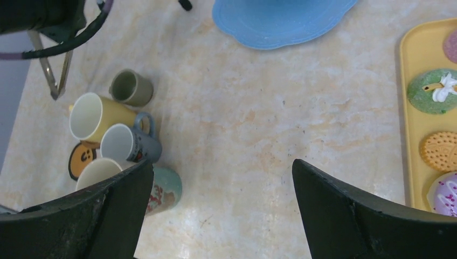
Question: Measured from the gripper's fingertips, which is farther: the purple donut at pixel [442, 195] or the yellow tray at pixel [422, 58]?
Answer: yellow tray

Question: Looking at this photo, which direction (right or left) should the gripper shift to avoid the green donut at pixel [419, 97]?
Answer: left

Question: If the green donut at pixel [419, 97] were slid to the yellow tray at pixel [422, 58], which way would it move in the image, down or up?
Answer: up

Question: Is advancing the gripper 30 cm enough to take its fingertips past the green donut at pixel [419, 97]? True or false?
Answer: true

